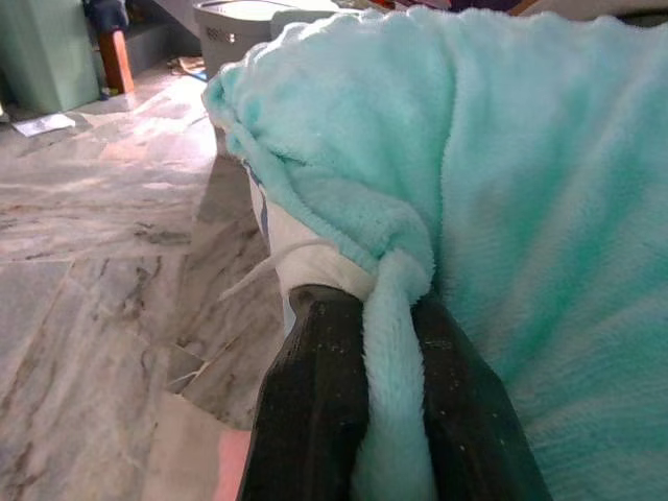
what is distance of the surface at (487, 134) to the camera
0.106 metres
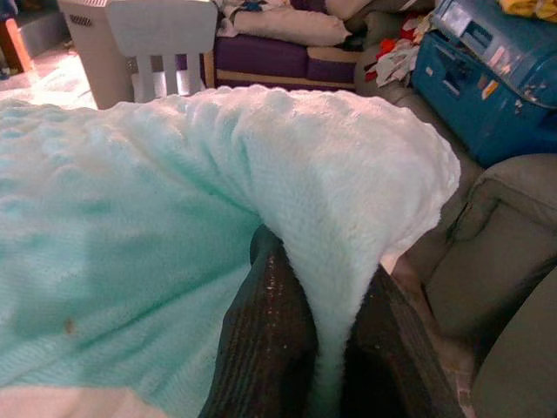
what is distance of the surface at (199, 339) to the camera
0.094 metres
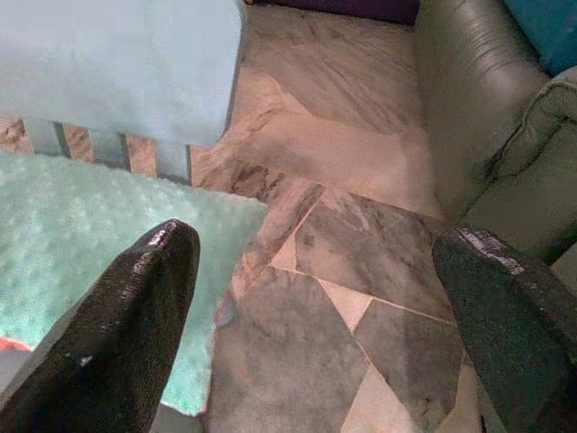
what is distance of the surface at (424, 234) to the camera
1.040 metres
